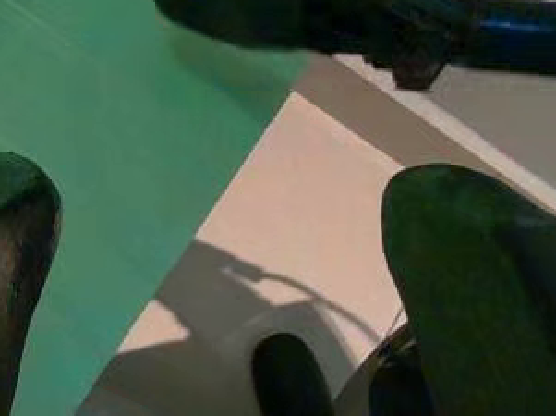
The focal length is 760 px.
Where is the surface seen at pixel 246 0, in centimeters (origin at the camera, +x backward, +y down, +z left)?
(-19.7, -5.5, 0.8)

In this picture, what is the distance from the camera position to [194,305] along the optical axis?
0.816 metres

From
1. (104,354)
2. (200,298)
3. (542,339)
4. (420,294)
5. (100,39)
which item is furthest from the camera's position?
(200,298)

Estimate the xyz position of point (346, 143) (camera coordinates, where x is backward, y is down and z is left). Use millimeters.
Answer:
(-894, -76, -77)

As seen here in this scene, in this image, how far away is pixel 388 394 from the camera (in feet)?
1.560

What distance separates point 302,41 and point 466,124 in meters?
0.649

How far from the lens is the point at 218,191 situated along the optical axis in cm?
23.2

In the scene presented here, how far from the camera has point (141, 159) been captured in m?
0.228

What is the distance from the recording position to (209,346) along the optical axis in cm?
81.1

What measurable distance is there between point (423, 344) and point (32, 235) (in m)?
0.051

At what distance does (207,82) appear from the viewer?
0.796 ft

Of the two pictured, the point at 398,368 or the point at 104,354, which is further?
the point at 398,368

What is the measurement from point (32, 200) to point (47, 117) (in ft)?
0.462

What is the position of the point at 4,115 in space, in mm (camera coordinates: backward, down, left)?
(-218, -27, 82)

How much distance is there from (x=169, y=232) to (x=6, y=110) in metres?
0.061

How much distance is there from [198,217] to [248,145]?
3.0 cm

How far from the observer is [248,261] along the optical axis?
83.9 centimetres

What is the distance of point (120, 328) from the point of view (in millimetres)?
210

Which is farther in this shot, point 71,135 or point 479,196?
point 71,135

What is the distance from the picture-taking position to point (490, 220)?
8.3cm

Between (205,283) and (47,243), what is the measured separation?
0.727 meters

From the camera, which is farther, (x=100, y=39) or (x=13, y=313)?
(x=100, y=39)

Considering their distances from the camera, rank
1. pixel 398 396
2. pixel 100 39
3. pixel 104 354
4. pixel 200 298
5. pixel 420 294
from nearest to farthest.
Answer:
pixel 420 294 < pixel 104 354 < pixel 100 39 < pixel 398 396 < pixel 200 298
